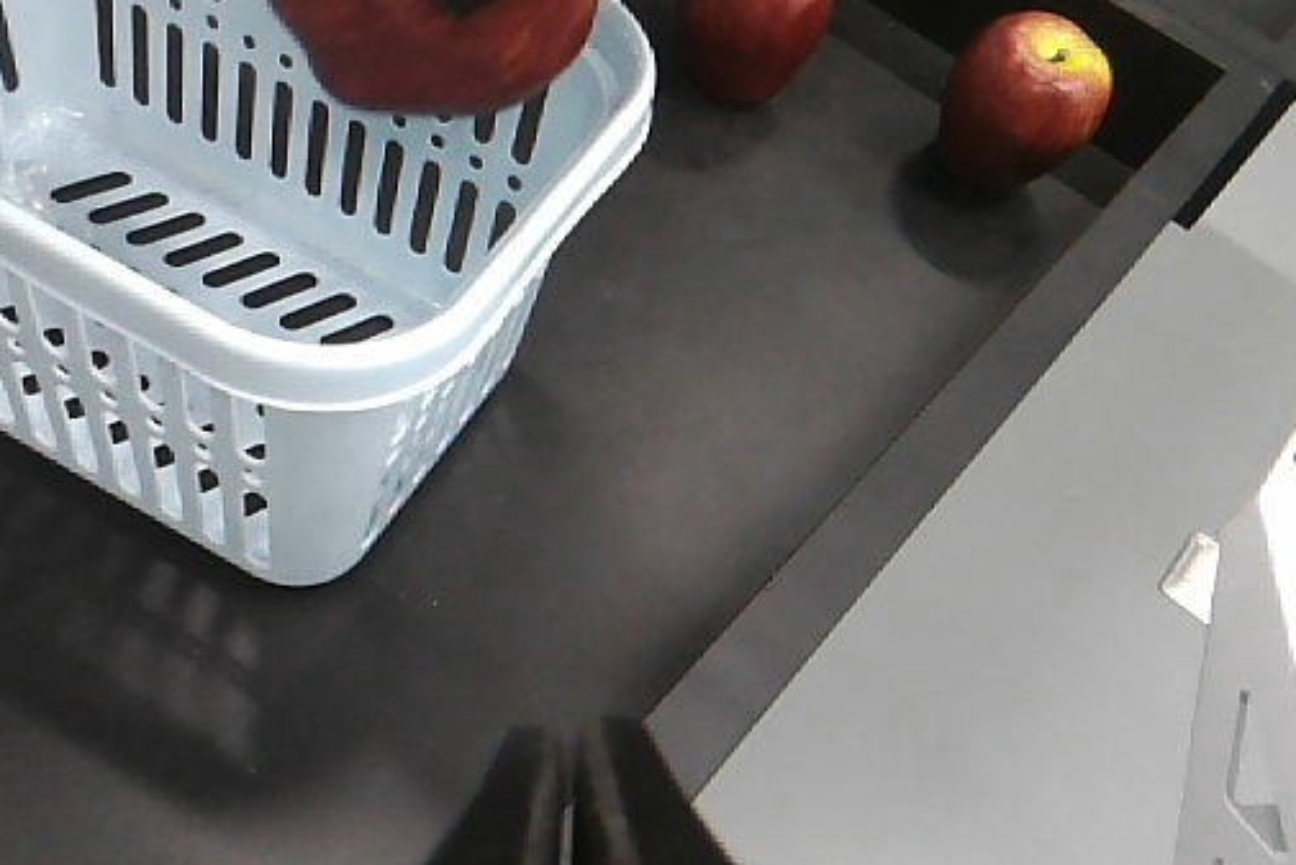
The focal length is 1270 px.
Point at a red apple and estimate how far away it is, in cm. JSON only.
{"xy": [1030, 85], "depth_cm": 58.8}
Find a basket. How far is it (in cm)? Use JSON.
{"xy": [78, 193], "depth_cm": 51.8}
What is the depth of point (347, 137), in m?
0.494
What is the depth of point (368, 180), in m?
0.501
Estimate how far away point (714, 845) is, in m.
0.092
